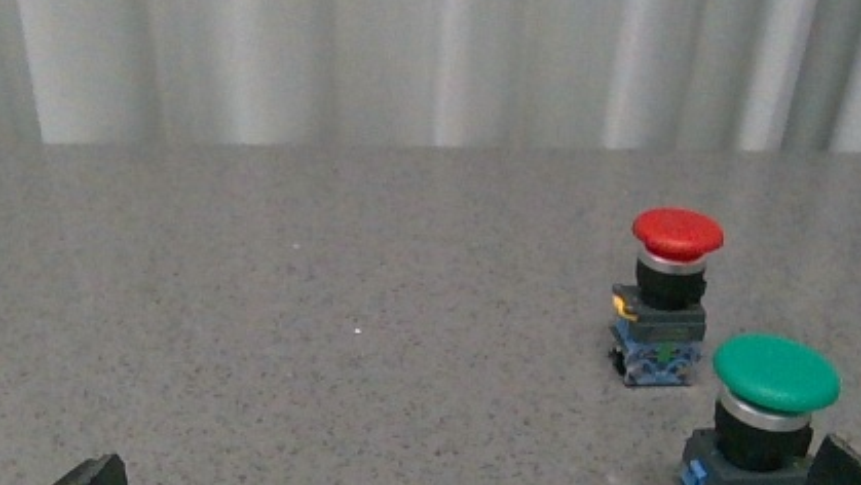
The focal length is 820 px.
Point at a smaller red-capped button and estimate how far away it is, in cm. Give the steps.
Pixel: (681, 237)
Edges: (635, 235), (722, 235)
Size in the image = 722 − 635 = 87 px
Actual size ≈ 3.6 cm
Depth = focal length × actual size ÷ size in the image = 820 × 3.6 ÷ 87 = 33.9 cm
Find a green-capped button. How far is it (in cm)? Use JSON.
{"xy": [777, 372], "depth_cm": 25.9}
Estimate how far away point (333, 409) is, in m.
0.360
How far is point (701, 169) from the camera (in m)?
0.628
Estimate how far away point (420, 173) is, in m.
0.615
